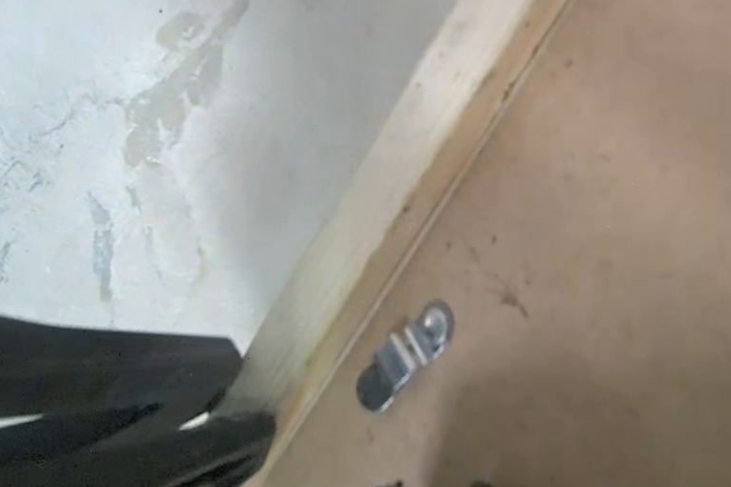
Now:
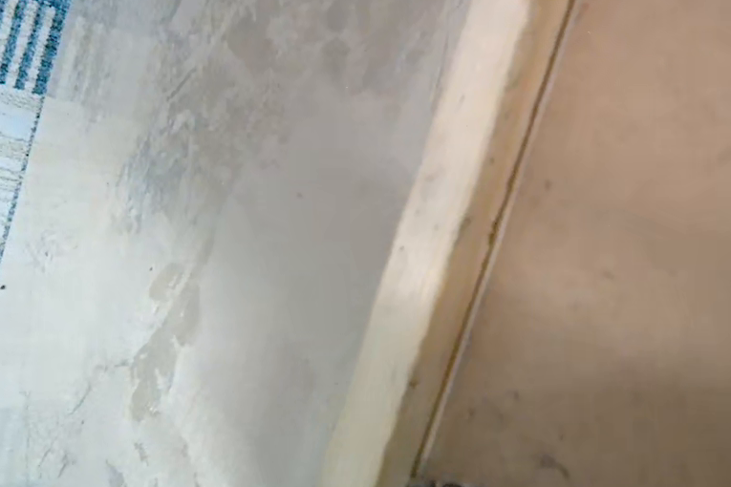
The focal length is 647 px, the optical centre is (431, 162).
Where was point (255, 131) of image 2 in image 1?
out of view
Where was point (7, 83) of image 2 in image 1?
out of view
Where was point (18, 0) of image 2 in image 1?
out of view
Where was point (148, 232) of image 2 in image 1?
out of view
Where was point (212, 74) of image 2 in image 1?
out of view
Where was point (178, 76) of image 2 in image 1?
out of view
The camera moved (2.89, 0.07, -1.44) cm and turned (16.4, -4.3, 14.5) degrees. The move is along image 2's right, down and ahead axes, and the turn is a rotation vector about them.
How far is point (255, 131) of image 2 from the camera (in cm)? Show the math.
Match in image 1: out of view, so can't triangulate
Depth ≈ 20.3 cm
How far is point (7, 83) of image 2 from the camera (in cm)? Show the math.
Match in image 1: out of view, so can't triangulate
Depth ≈ 52.7 cm
